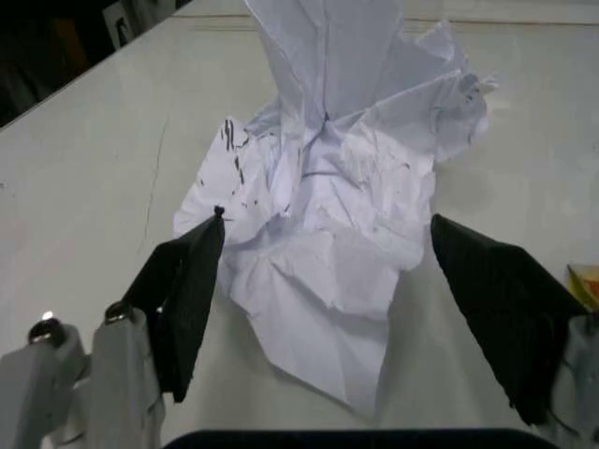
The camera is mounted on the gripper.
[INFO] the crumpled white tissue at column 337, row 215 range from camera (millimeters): 147
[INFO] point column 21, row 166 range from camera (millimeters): 196
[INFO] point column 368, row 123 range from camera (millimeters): 160
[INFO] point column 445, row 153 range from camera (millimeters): 159
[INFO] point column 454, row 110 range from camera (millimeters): 153
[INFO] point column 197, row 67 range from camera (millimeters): 264
